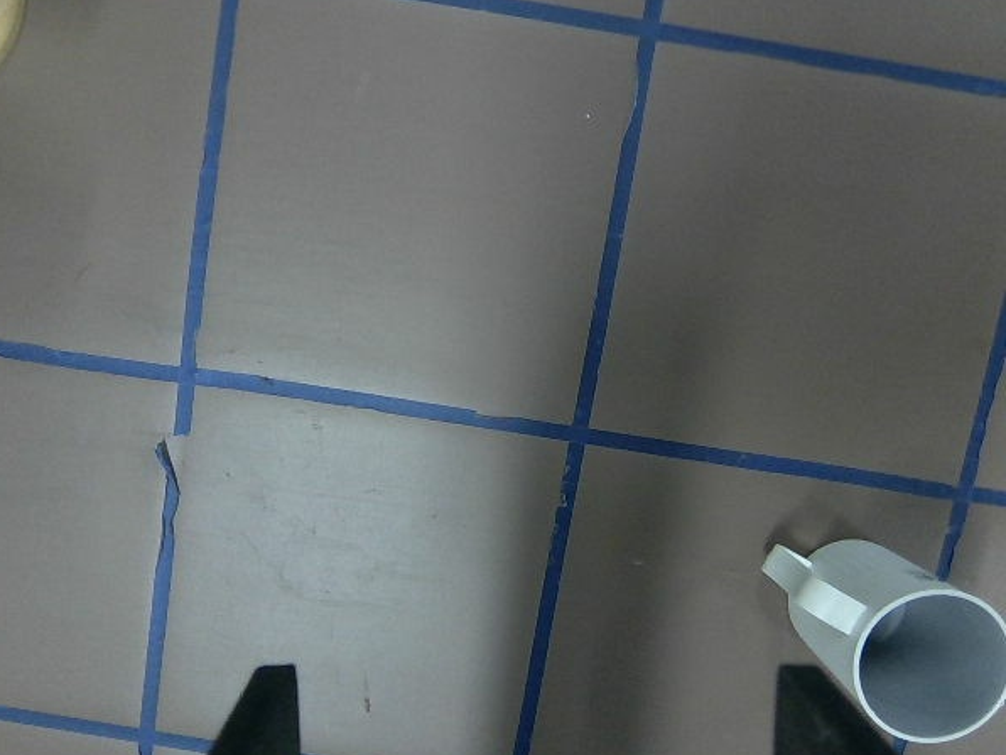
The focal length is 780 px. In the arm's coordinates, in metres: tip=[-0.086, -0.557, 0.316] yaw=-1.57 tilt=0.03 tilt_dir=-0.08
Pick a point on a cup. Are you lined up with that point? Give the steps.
Cup: at (910, 644)
Spot straight below the gripper: (493, 454)
Offset right in the picture ≈ 0.247 m
Offset up in the picture ≈ -0.116 m
Picture right, in the arm's axes = (cos(yaw), sin(yaw)) = (cos(-1.57), sin(-1.57)) = (0.001, -1.000)
Picture up, in the arm's axes = (-sin(yaw), cos(yaw)) = (1.000, 0.001)
Move = offset right × picture right + offset up × picture up = 0.247 × (0.001, -1.000) + (-0.116) × (1.000, 0.001) = (-0.116, -0.247) m
Target = tip + move = (-0.086, -0.557) + (-0.116, -0.247) = (-0.202, -0.804) m
Distance to move = √((-0.116)² + (-0.247)²) = 0.273 m
Lined up (within 0.02 m)? 0.273 ≥ 0.02, so no
